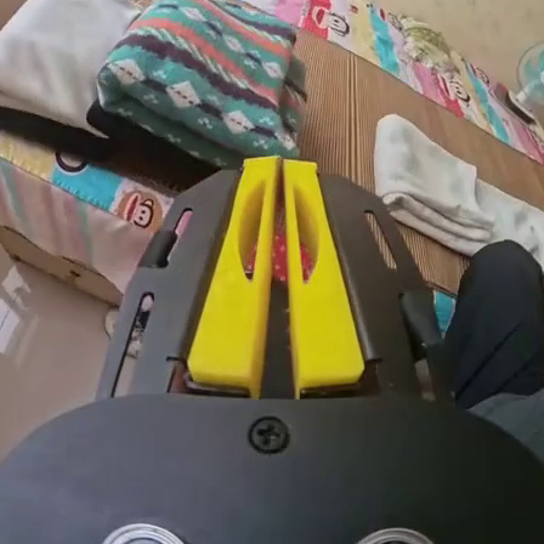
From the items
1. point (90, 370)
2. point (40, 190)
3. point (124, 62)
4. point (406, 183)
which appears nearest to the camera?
point (124, 62)

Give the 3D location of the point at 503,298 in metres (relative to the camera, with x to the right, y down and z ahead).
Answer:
(0.461, 0.081, 0.608)

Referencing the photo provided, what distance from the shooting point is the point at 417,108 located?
1057 mm

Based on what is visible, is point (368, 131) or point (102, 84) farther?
point (368, 131)

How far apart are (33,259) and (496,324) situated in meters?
1.212

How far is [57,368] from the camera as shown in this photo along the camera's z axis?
953 mm

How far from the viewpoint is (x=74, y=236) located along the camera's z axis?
637 mm

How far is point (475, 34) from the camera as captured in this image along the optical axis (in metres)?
1.440

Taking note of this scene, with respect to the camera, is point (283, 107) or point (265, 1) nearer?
point (283, 107)

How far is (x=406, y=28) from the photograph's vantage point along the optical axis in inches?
54.93

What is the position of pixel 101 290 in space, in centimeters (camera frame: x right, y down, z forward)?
(-50.1, 7.9, 96.1)

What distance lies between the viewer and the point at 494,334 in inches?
22.74

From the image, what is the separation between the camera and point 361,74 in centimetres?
100.1

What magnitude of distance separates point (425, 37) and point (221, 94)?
5.172ft

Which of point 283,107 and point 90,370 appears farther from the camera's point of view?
point 90,370

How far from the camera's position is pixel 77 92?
1.392 ft

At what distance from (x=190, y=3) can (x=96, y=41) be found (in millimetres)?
177

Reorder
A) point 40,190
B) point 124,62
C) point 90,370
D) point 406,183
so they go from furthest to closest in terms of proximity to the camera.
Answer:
point 90,370 > point 406,183 > point 40,190 > point 124,62

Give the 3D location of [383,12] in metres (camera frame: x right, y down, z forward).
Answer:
(0.619, -1.371, 1.411)

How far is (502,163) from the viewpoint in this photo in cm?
113.6

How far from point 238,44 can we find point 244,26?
0.068 m

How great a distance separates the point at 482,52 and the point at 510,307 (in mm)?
1853

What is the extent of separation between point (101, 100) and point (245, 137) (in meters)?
0.222
